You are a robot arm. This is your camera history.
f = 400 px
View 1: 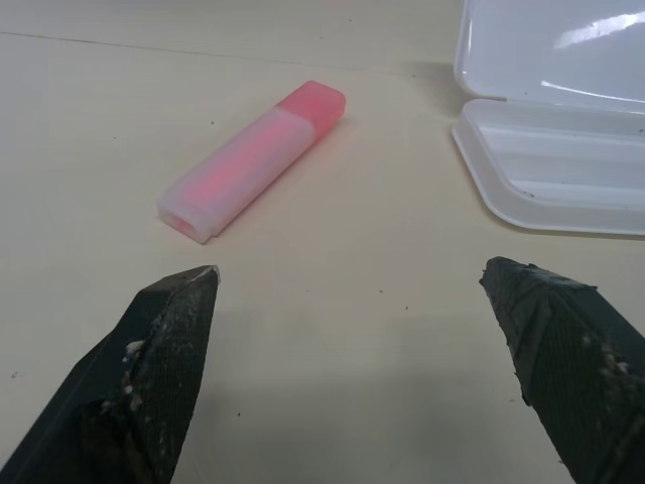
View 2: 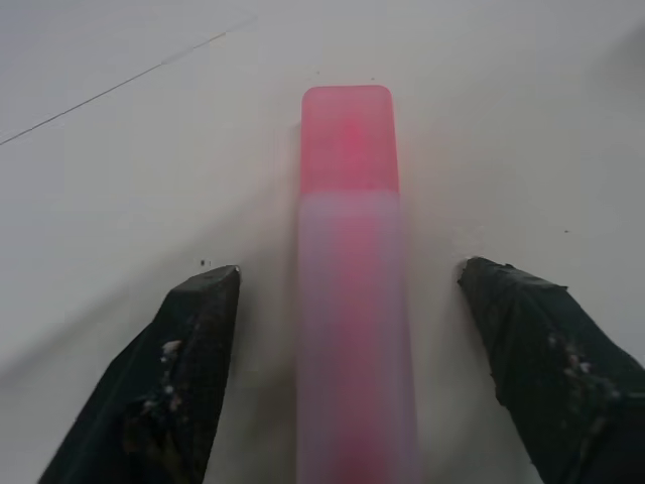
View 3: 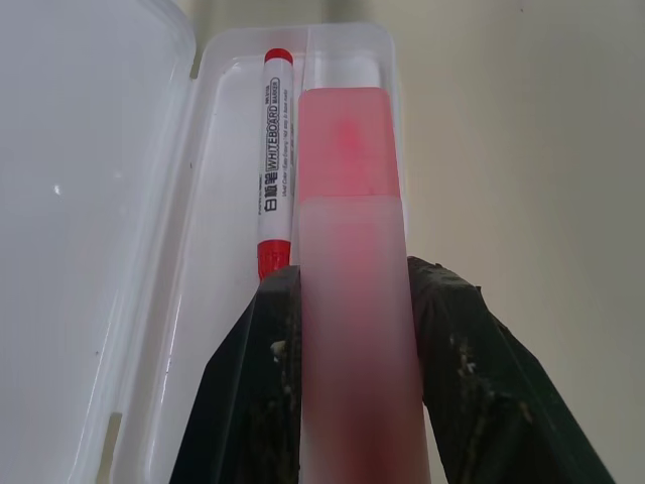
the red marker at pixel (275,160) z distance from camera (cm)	15.3
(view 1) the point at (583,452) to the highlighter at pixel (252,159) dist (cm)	14.5
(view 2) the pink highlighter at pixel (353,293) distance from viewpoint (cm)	8.9
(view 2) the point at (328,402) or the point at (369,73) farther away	point at (369,73)
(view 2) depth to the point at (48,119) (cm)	13.7
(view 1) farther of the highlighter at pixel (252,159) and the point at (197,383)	highlighter at pixel (252,159)
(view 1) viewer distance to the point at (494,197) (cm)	18.8
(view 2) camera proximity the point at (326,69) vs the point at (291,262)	point at (291,262)
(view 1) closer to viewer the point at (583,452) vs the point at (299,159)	point at (583,452)
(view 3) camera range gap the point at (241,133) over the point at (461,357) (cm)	10.8
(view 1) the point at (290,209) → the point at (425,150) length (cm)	8.8
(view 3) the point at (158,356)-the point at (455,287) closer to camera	point at (455,287)
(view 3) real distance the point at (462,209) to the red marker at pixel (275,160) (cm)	7.4
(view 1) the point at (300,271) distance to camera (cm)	15.0
